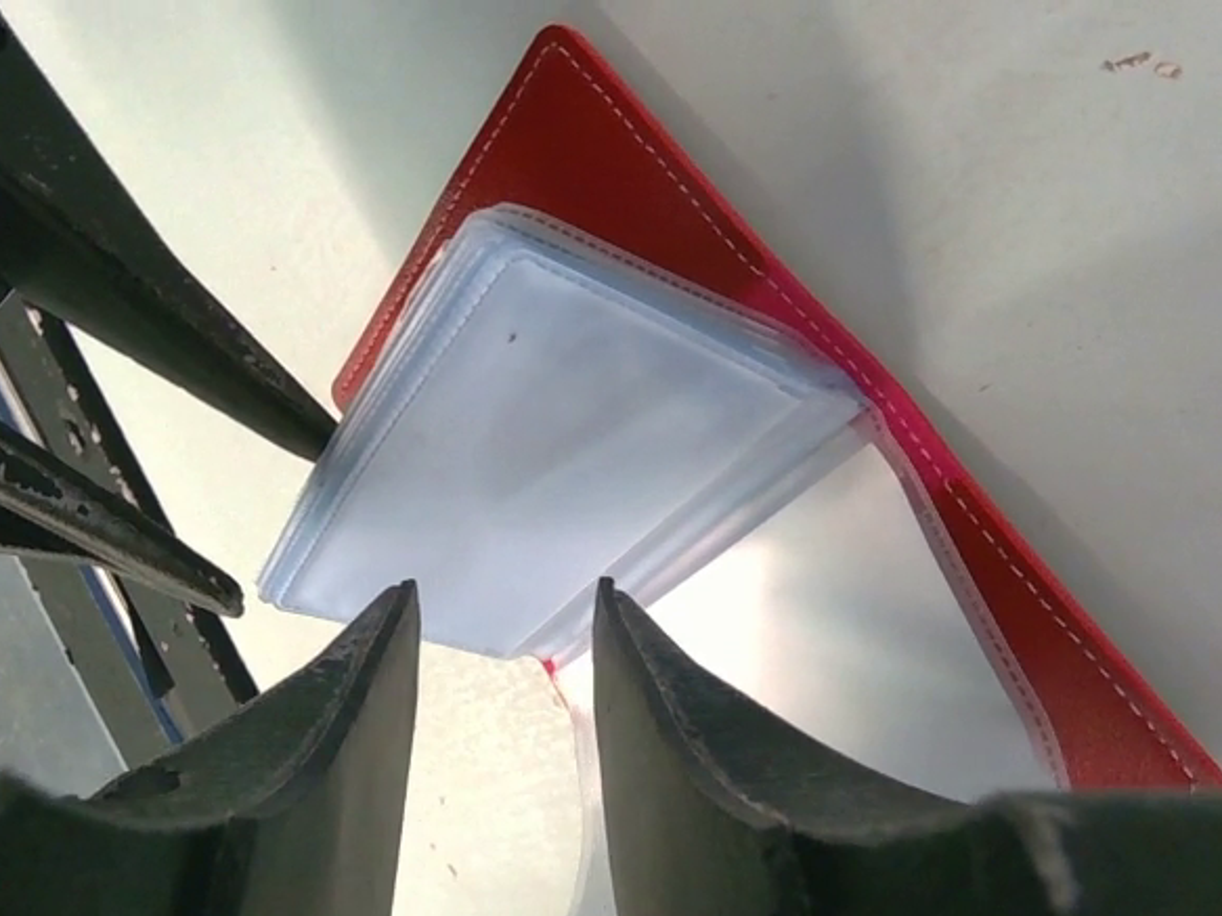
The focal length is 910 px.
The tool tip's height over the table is 4 cm.
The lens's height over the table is 14 cm.
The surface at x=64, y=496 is 9 cm above the table.
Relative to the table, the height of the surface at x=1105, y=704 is 0 cm.
